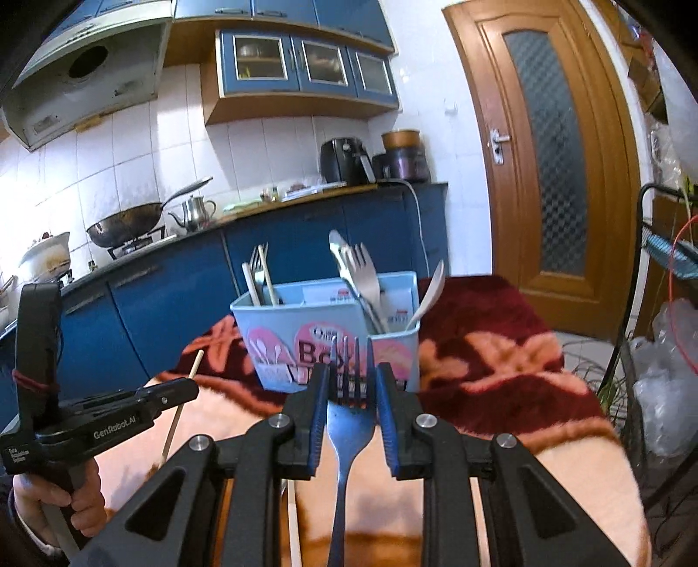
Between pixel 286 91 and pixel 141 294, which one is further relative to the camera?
pixel 286 91

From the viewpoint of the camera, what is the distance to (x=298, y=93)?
915 mm

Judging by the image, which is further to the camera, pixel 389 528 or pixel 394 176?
pixel 394 176

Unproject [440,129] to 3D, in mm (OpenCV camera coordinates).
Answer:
(518, -989, 1230)

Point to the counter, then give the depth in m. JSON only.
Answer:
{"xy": [314, 198], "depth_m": 0.834}

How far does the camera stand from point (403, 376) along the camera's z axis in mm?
248

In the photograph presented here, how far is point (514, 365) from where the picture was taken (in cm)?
25.9

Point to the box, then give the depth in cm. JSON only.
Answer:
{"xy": [327, 332], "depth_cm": 23.7}

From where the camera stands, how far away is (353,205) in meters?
1.002

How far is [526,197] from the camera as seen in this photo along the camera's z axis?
39.38 inches

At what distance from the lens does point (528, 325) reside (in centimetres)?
30.3

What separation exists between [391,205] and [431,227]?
0.353 m

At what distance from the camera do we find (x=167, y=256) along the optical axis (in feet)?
1.990

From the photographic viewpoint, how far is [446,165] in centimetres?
131.4

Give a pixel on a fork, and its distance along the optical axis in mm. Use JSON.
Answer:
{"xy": [349, 419], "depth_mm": 108}

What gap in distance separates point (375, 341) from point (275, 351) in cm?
10.4

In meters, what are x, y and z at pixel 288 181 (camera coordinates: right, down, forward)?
(-0.328, -0.649, 1.301)

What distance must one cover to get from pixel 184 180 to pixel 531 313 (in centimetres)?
133.4

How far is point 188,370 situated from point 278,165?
1229 mm

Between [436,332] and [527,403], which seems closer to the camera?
[527,403]
